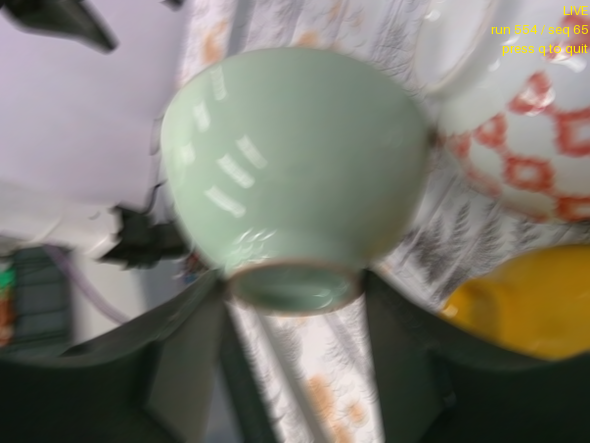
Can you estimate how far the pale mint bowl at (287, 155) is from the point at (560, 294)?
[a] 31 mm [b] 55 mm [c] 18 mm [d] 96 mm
d
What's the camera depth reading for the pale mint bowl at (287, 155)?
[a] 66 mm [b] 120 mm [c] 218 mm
b
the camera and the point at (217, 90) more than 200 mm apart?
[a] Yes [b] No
b
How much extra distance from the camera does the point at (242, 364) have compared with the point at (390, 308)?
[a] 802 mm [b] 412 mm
b
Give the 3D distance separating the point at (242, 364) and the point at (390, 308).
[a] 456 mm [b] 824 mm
a
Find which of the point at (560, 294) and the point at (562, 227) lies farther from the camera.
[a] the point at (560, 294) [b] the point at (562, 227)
b
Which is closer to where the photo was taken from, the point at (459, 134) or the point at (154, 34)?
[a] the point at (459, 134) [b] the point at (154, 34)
a
